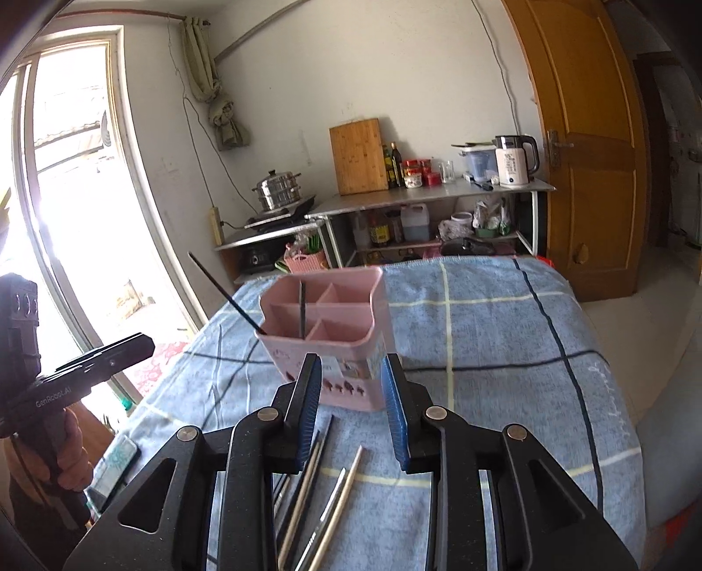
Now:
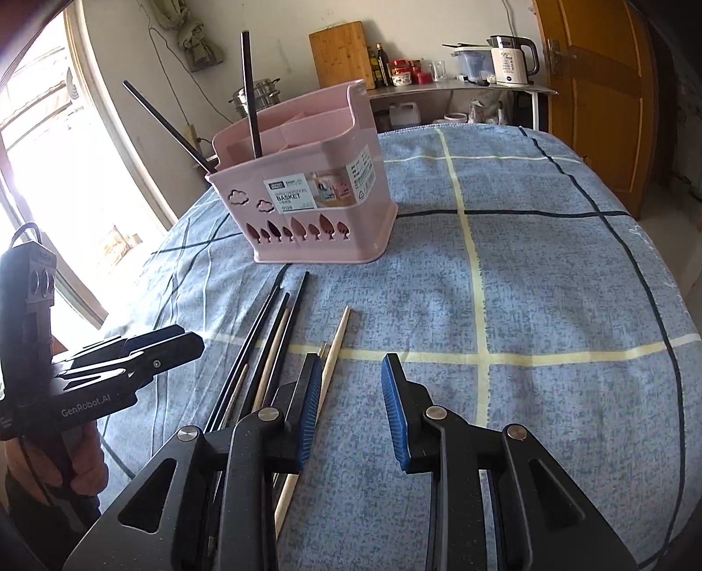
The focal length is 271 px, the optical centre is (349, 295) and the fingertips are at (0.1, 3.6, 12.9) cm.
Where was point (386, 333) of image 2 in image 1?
[386, 466]
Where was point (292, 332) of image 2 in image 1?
[322, 459]
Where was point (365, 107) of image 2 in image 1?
[381, 303]
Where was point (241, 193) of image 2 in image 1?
[284, 353]
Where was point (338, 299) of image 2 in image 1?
[355, 439]
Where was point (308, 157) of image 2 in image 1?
[339, 349]
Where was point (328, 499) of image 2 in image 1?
[345, 560]
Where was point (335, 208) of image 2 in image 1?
[356, 379]
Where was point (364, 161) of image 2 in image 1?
[379, 347]
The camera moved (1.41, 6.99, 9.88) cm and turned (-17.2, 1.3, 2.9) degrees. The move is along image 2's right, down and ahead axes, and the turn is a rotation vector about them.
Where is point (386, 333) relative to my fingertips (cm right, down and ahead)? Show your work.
Match in image 1: (386, 466)
Lens distortion: too large to triangulate
Depth ≈ 17.6 cm
Right of the camera = (x − centre x) × depth / focal length = (386 − 349) × 17.6 / 271 = 2.4 cm
Down from the camera = (y − centre y) × depth / focal length = (333 − 295) × 17.6 / 271 = 2.5 cm
Offset = (right, down, depth) − fingertips = (2.4, 2.5, 17.6) − (0.1, 3.6, 12.9) = (2.3, -1.1, 4.7) cm
Between the fingers? no
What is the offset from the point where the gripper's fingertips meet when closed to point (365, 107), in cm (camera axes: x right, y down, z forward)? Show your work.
Match in image 1: (381, 303)
Lens distortion: too large to triangulate
Depth ≈ 17.9 cm
Right of the camera ≈ 1.3 cm
Down from the camera ≈ -15.0 cm
Offset = (right, down, depth) − fingertips = (1.3, -15.0, 17.9) − (0.1, 3.6, 12.9) = (1.2, -18.6, 5.0) cm
Between the fingers? no
